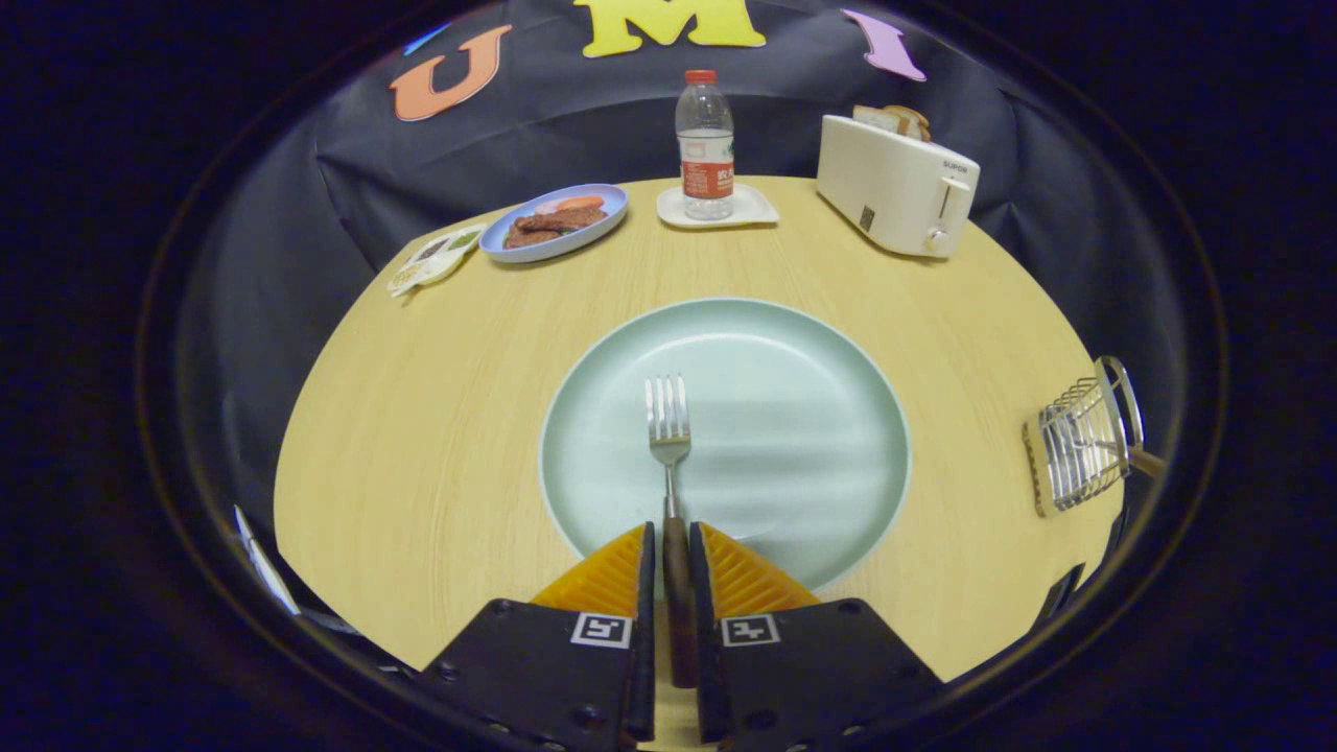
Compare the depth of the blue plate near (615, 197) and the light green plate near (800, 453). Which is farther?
Seen from the camera, of the blue plate near (615, 197) and the light green plate near (800, 453) the further one is the blue plate.
